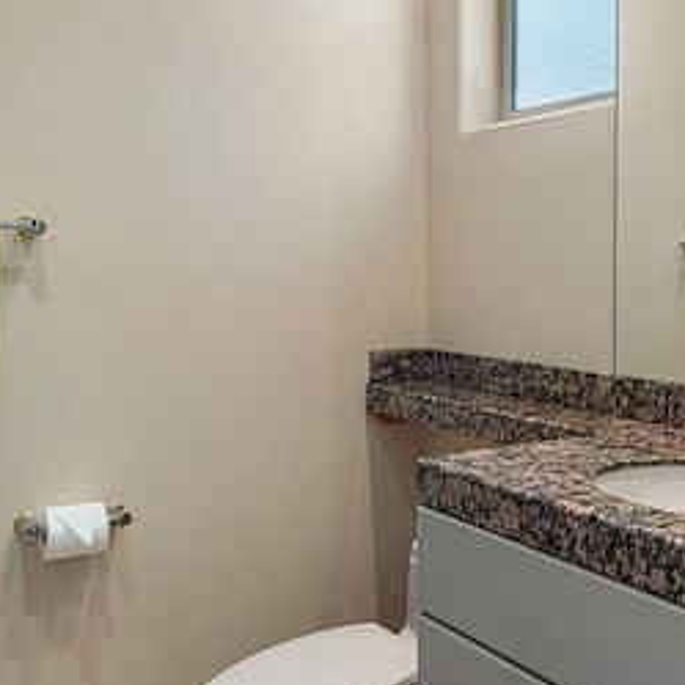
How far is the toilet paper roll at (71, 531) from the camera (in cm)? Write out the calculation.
Edge pixels: (44, 531), (110, 531)
Physical size ≈ 12.9 cm
Size in pixels = 110 - 44 = 66 px
Focal length ≈ 940 px
Distance from the camera = focal length × physical size / size in pixels = 940 × 12.9 / 66 = 183.7 cm
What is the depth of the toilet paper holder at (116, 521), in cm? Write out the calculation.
Edge pixels: (14, 530), (133, 519)
Physical size ≈ 23.4 cm
Size in pixels = √((133 - 14)² + (530 - 519)²) = 120 px
Distance from the camera = focal length × physical size / size in pixels = 940 × 23.4 / 120 = 183.3 cm
